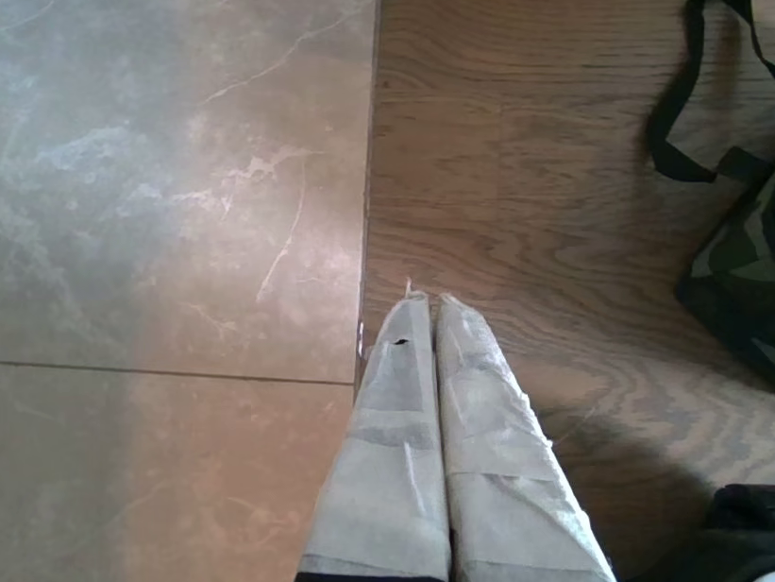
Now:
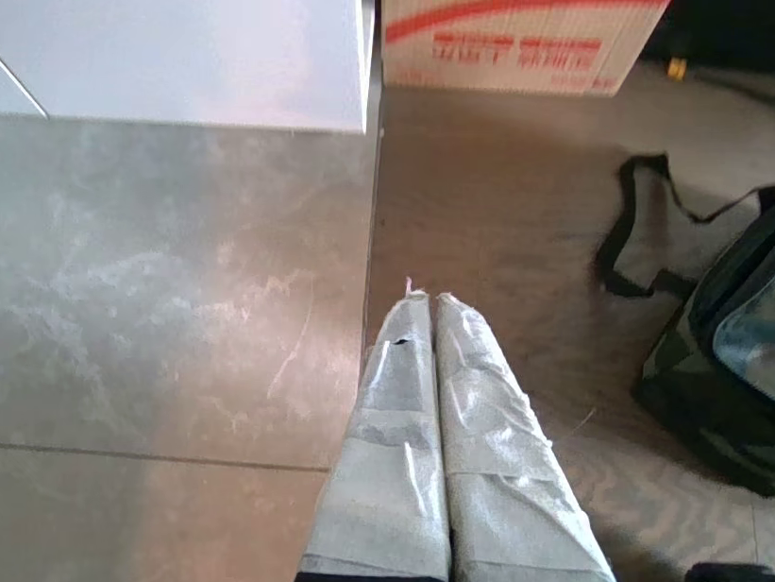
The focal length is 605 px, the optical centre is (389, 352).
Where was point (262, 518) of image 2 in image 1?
[259, 434]
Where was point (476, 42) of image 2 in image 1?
out of view
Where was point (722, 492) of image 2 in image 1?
[765, 402]
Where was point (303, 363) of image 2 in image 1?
[296, 261]
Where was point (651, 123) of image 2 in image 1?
out of view
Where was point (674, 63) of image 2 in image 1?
out of view
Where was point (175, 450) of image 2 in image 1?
[158, 362]
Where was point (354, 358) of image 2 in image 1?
[355, 255]
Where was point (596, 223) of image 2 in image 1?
[649, 79]
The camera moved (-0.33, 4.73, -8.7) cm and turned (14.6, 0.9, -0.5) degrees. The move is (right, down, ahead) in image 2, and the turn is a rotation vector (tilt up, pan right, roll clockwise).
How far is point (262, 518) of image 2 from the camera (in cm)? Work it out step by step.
Same point in image 1: (259, 434)
Lens distortion: small
Corrected for the turn = (259, 434) rotated by (-14.6, -0.9, 0.5) degrees = (238, 600)
Parallax in y = 600 - 518 = 82 px
Pixels from centre = 600 - 352 = 248 px
Depth = (focal length * move down - pixels from centre * move ahead) / parallax = (605 * 4.73 - 248 * (-8.7)) / 82 = (2861.65 - (-2157.6)) / 82 = 5019.25 / 82 = 61.2 cm
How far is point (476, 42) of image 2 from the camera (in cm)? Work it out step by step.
Same point in image 1: out of view, so can't triangulate
Depth ≈ 66.5 cm
